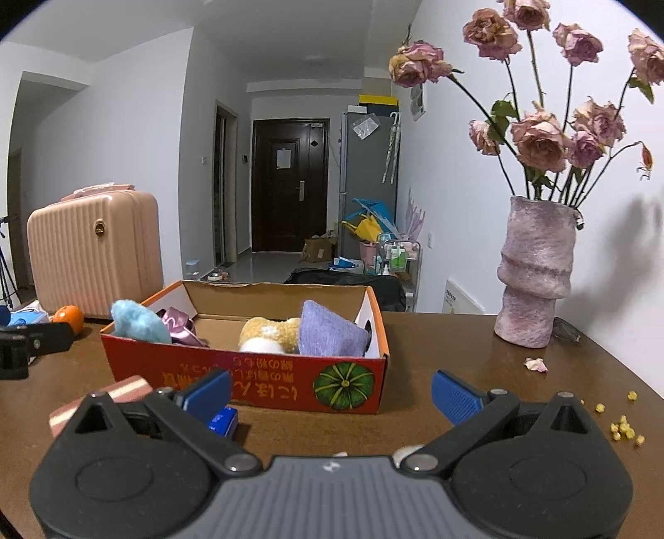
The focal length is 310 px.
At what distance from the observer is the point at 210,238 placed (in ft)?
10.652

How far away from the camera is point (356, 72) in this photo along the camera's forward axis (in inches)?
131.83

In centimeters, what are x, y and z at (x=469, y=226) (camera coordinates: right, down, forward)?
(57.5, -30.8, 118.4)

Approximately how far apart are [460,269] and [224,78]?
11.517 ft

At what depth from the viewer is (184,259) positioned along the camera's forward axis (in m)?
2.670

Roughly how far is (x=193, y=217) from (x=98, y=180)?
116.3cm

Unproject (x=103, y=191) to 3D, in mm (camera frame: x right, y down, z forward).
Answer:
(-446, -209, 449)

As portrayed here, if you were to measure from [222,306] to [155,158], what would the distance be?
8.540 ft

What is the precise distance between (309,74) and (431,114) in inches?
114.71

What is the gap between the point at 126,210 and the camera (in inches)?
16.47

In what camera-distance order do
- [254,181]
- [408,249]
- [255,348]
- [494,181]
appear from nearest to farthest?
1. [255,348]
2. [494,181]
3. [408,249]
4. [254,181]

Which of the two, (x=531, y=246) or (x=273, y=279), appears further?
(x=273, y=279)

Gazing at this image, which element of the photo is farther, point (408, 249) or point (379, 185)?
point (379, 185)

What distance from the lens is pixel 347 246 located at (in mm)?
3020

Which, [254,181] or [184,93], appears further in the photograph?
[254,181]

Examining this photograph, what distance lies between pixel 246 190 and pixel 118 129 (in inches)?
91.11

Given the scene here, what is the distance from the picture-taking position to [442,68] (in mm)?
258

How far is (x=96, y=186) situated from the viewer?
17.92 inches

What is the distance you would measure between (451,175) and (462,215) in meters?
0.266

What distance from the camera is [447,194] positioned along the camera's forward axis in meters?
1.449

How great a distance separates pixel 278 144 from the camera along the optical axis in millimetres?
4241

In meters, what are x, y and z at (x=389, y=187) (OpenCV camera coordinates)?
(0.539, -1.080, 2.804)

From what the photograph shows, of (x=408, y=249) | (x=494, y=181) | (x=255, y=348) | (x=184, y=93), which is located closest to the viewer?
(x=255, y=348)
